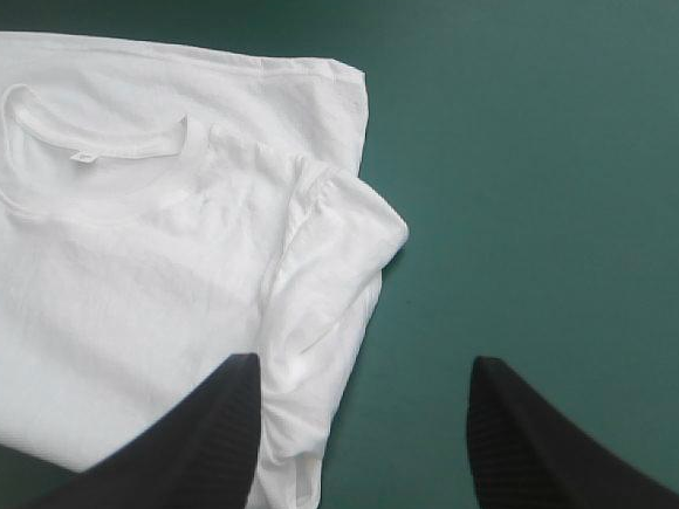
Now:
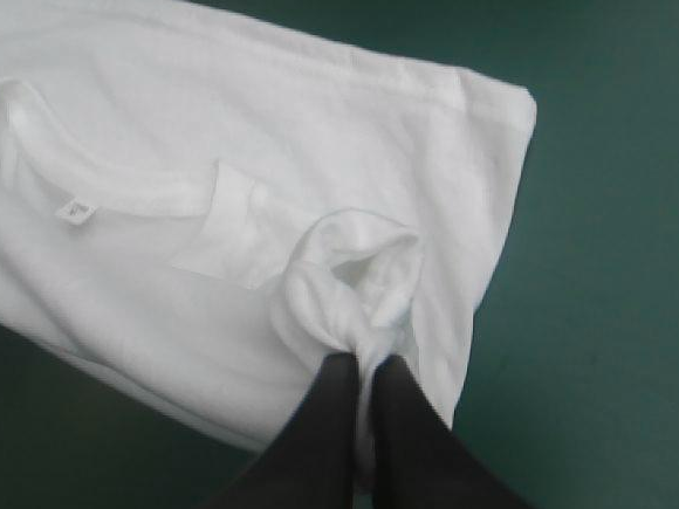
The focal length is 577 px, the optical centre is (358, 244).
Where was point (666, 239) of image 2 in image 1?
[447, 243]
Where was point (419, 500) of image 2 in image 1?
on the gripper
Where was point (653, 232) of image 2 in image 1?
[440, 239]
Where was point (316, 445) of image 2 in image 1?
on the gripper
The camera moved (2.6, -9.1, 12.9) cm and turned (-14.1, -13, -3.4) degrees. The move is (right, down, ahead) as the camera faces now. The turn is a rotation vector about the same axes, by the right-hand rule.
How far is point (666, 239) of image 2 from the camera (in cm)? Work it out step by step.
Match in image 1: (447, 243)
Lens distortion: small
Corrected for the turn = (447, 243) rotated by (14.1, 13, 3.4) degrees = (599, 103)
Disparity in y = 103 - 239 = -136 px
Pixels from centre = 103 - 244 = -141 px
Depth = (focal length · move down - pixels from centre · move ahead) / disparity = (577 · (-9.1) - (-141) · 12.9) / (-136) = (-5250.7 - (-1818.9)) / (-136) = -3431.8 / (-136) = 25.2 cm
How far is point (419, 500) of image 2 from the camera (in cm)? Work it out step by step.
Match in image 1: it moves with the camera, so can't triangulate
Estimated depth ≈ 7.0 cm
